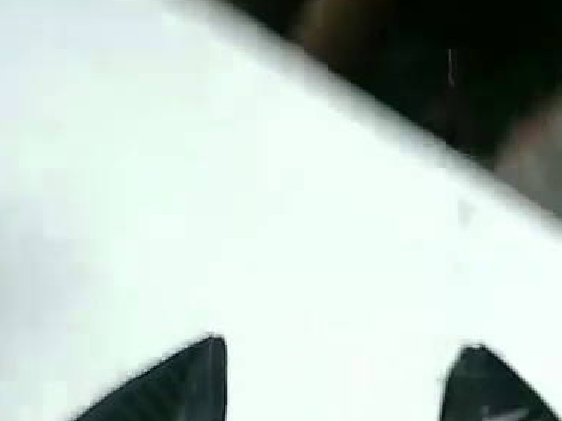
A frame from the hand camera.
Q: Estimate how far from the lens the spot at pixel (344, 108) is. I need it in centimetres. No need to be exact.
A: 49
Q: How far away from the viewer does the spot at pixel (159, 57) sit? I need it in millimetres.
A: 469
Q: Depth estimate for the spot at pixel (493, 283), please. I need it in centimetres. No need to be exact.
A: 44
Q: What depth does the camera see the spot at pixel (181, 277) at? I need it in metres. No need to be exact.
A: 0.37
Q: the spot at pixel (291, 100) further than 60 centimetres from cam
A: no
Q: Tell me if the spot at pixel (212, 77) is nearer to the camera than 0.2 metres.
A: no
